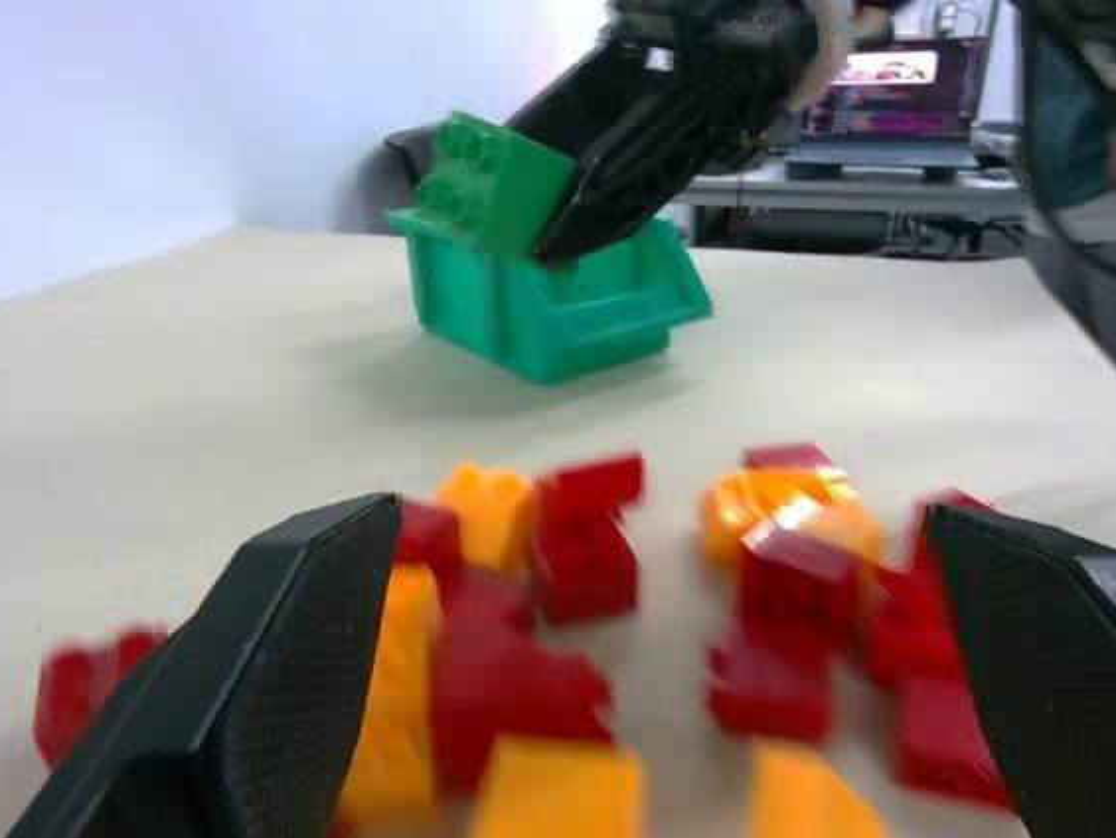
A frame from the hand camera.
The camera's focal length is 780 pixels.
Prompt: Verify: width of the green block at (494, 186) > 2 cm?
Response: yes

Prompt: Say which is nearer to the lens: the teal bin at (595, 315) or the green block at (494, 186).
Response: Of the teal bin at (595, 315) and the green block at (494, 186), the lower depth value goes to the green block.

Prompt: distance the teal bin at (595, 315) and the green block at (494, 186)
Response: Taking depth into account, the teal bin at (595, 315) and the green block at (494, 186) are 24.4 cm apart.

